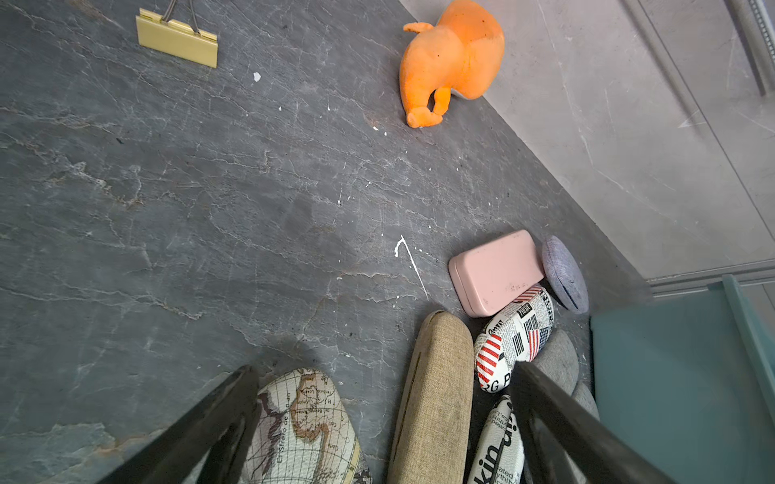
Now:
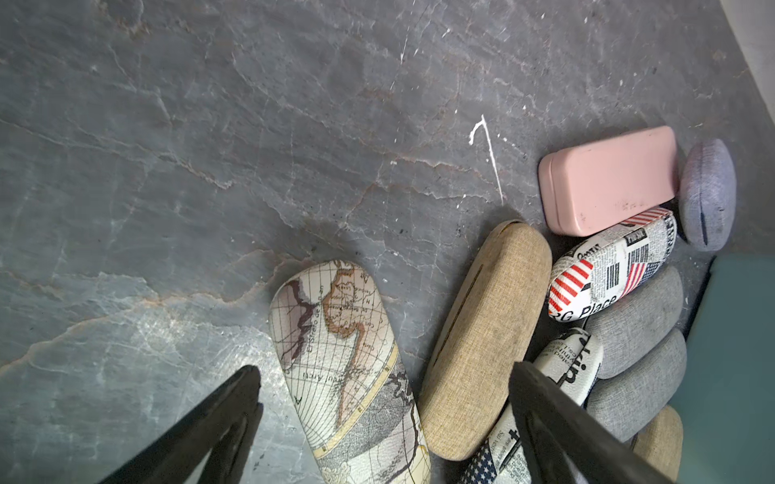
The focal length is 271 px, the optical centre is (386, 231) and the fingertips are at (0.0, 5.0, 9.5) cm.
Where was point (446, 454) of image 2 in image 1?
out of view
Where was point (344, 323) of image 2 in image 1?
[310, 426]
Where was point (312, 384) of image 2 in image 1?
out of view
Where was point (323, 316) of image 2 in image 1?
[291, 422]
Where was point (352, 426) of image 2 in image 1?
out of view
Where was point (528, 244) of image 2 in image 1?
[450, 328]
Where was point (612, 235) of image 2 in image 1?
[509, 311]
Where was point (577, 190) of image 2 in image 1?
[477, 281]
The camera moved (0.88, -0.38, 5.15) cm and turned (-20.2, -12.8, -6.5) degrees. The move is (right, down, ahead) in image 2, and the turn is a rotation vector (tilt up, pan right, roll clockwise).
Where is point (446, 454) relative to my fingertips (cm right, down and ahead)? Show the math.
Match in image 1: out of view, so can't triangulate
Depth by eye ~ 17.9 cm
Right of the camera ~ 4.0 cm
Down from the camera ~ 13.8 cm
From the fingertips = (right, down, depth) - fingertips = (4.0, 13.8, 17.9) - (0.0, 5.0, 9.5) = (4.0, 8.8, 8.4) cm
Between the fingers? no
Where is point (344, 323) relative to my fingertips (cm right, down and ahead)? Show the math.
Match in image 1: (310, 426)
Lens distortion: small, but non-square pixels can throw off triangulation
Depth by eye ~ 14.3 cm
Right of the camera ~ -2.2 cm
Down from the camera ~ 4.5 cm
From the fingertips = (right, down, depth) - fingertips = (-2.2, 4.5, 14.3) - (0.0, 5.0, 9.5) = (-2.2, -0.5, 4.8) cm
Between the fingers? no
